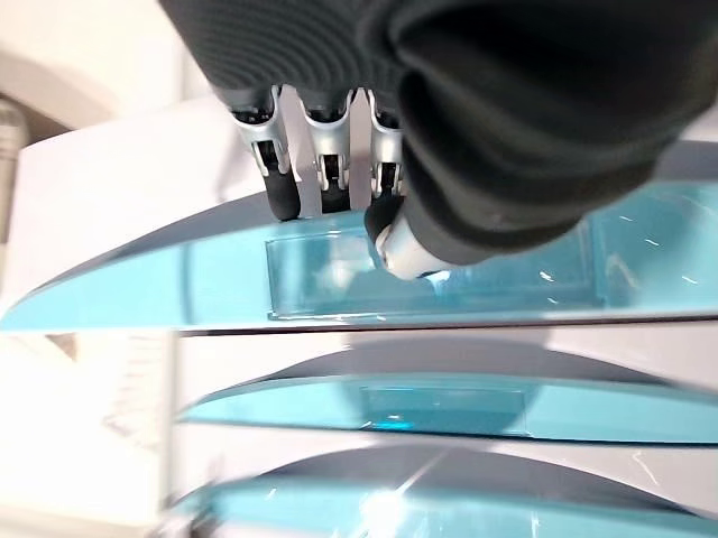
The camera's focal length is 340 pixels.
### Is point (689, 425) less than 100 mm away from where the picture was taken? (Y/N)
N

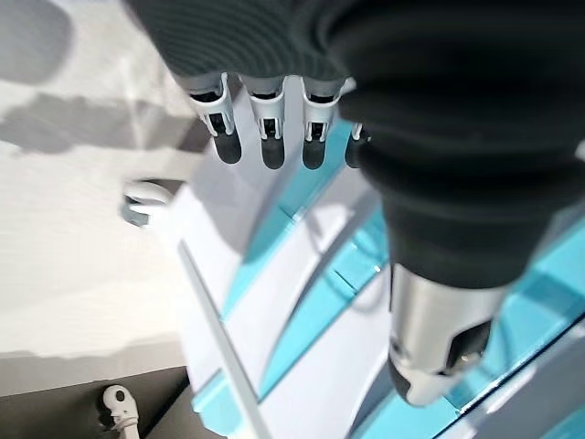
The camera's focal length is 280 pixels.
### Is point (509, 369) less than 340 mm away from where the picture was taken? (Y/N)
Y

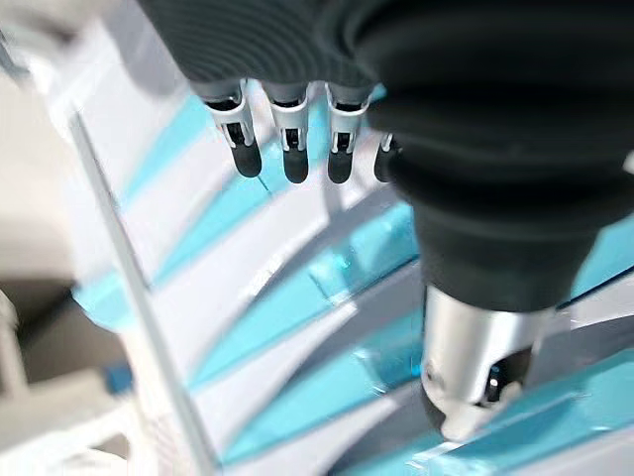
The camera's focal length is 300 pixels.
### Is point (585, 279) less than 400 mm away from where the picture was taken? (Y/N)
Y

